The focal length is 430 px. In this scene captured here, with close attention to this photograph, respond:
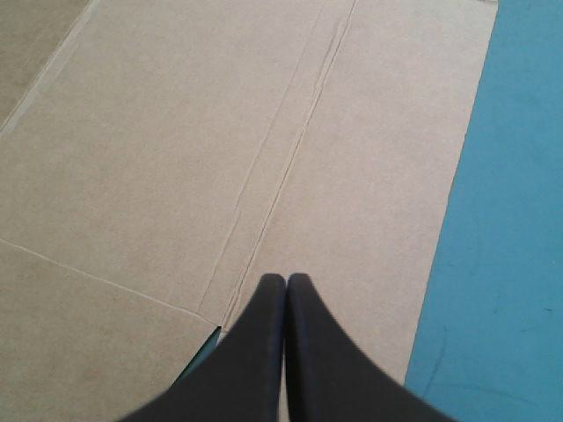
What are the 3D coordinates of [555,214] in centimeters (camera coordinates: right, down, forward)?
(16.1, 1.4, 25.7)

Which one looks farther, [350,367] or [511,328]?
[511,328]

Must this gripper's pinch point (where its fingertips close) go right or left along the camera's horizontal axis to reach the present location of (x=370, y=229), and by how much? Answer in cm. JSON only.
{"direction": "right", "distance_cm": 5.2}

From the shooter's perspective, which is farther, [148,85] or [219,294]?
[148,85]

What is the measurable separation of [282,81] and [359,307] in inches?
6.20

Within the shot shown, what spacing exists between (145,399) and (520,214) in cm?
23.2

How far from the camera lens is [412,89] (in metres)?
0.29

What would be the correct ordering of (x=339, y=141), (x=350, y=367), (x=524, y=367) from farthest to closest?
(x=339, y=141), (x=524, y=367), (x=350, y=367)

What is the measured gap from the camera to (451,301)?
24.0 centimetres

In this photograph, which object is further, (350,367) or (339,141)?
(339,141)

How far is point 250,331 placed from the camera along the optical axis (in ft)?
0.29

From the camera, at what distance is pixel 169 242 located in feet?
0.84

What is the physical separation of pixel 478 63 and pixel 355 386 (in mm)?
286

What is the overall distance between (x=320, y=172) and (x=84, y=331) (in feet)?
0.53

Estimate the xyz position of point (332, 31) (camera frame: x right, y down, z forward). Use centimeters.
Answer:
(3.8, -11.5, 31.5)

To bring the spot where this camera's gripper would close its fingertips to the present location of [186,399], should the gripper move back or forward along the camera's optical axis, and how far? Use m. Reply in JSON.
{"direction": "back", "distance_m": 0.059}

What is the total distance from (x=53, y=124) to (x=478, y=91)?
0.929 feet

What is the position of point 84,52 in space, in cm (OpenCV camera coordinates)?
(-14.0, -9.9, 31.4)

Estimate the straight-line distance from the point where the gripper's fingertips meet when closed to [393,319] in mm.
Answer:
135

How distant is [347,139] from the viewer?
280 millimetres

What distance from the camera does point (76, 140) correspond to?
0.29 metres

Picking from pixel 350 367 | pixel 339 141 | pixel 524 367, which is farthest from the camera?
pixel 339 141

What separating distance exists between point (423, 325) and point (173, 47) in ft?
0.81

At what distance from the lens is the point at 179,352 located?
0.23 metres

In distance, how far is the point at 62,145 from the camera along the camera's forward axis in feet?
0.93

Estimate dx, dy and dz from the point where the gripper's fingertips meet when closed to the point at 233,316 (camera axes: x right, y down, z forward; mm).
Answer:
(-27, 37, 117)

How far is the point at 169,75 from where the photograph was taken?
304 millimetres
